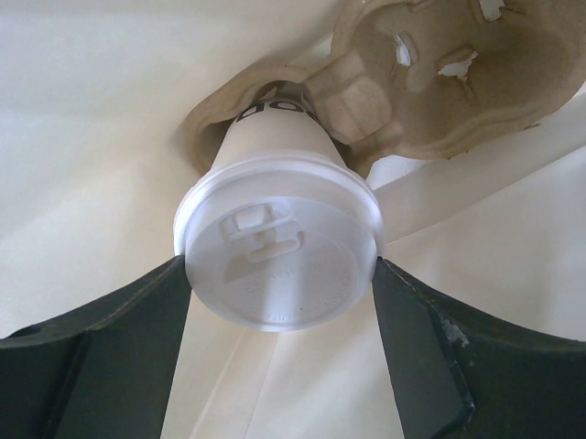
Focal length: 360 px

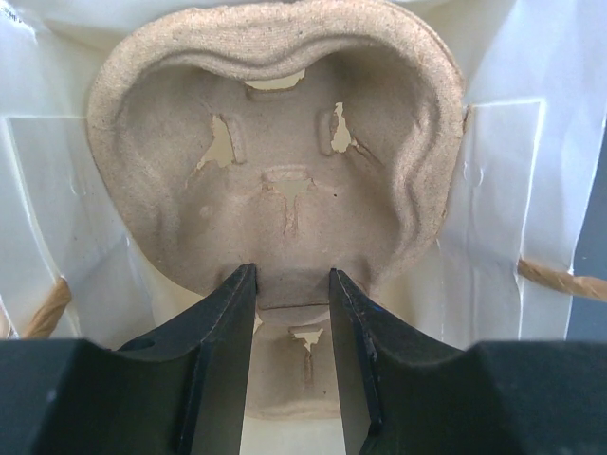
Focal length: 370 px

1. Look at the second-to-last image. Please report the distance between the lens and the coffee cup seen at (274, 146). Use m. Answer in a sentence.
That's 0.137 m.
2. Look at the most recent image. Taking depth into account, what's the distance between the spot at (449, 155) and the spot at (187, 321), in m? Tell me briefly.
Roughly 0.085 m.
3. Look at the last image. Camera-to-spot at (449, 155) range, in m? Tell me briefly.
Approximately 0.107 m.
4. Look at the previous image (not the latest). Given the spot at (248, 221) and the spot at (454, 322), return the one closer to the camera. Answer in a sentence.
The spot at (454, 322) is nearer.
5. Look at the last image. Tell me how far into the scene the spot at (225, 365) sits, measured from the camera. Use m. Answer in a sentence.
Its depth is about 0.084 m.
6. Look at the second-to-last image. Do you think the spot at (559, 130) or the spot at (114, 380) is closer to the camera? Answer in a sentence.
The nearer one is the spot at (114, 380).
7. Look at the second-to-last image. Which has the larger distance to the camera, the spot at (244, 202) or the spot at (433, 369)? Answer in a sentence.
The spot at (244, 202) is more distant.
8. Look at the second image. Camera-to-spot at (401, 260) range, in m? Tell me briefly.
Roughly 0.135 m.
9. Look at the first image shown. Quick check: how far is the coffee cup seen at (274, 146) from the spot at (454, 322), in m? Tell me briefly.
Somewhere around 0.087 m.
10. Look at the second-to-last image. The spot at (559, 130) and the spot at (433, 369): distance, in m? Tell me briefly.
roughly 0.205 m
